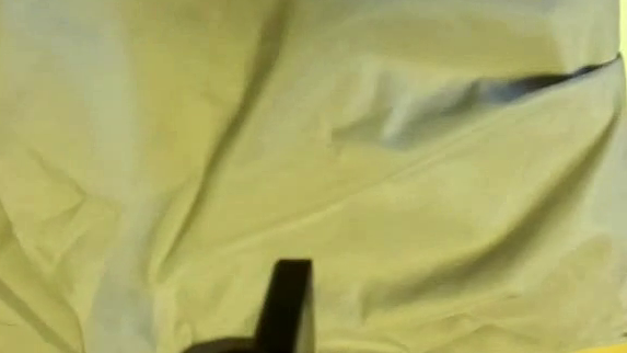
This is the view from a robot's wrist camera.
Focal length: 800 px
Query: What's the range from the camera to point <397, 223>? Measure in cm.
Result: 40.7
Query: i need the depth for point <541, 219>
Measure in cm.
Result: 39.6
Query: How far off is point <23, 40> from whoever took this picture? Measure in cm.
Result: 38.6
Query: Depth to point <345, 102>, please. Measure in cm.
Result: 38.3
